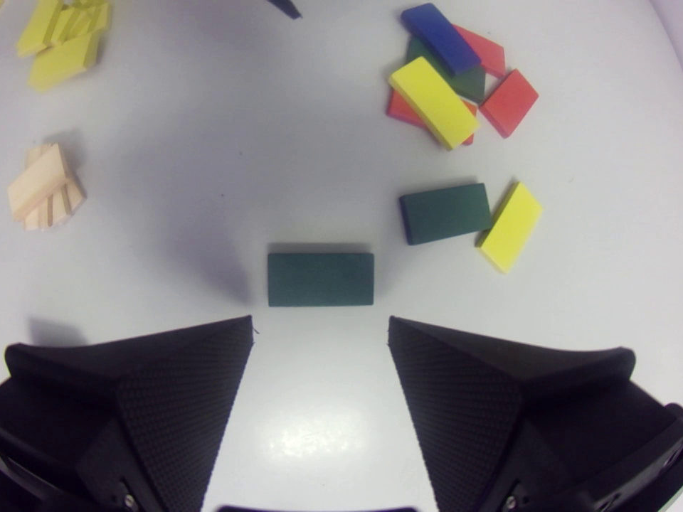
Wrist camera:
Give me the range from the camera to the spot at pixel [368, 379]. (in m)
0.138
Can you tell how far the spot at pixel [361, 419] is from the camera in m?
0.139
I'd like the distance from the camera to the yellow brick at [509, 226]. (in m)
0.140
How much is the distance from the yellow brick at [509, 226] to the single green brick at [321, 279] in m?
0.092
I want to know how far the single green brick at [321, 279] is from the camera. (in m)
0.126
